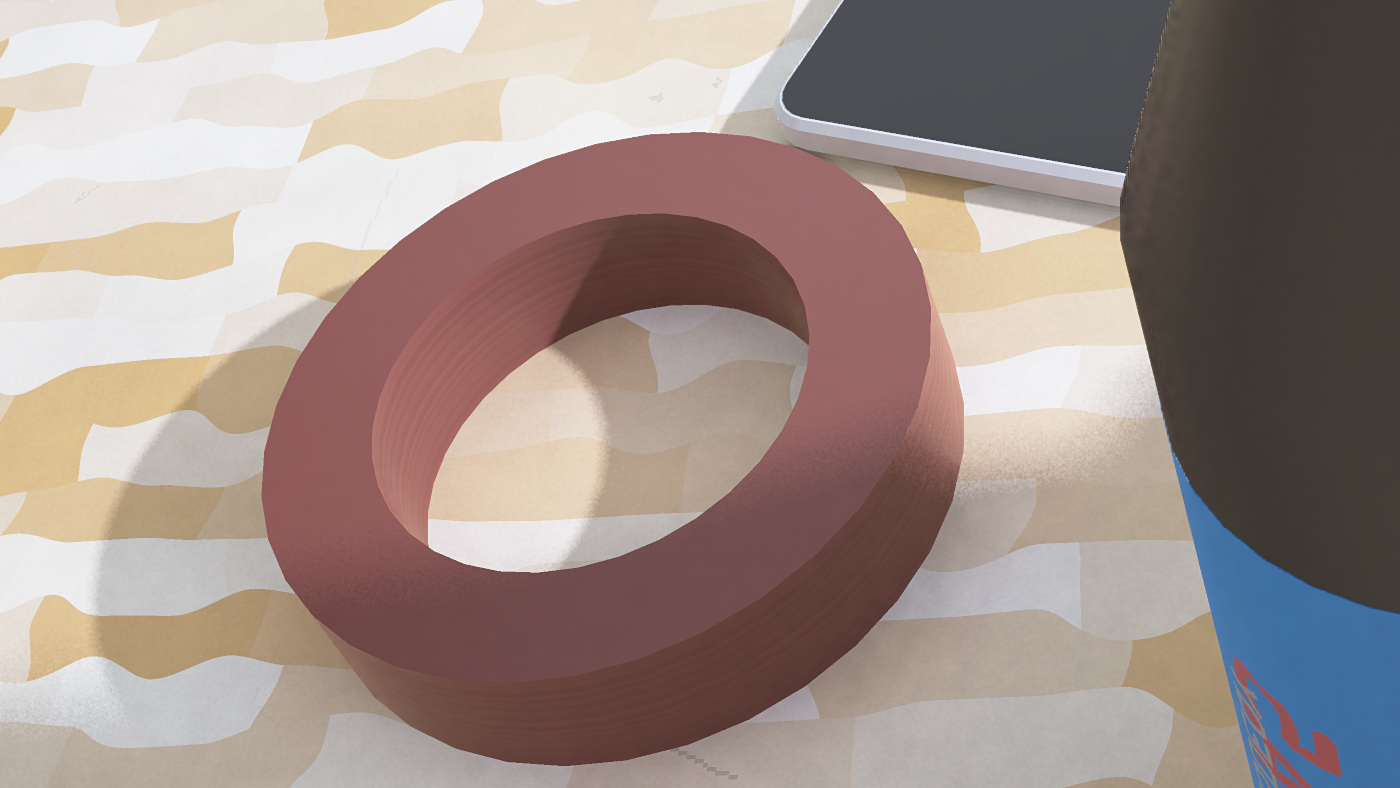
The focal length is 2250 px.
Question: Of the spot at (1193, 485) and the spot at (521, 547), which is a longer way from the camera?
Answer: the spot at (521, 547)

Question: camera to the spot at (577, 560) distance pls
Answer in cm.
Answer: 37.7 cm

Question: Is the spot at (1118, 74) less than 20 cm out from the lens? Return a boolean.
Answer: false

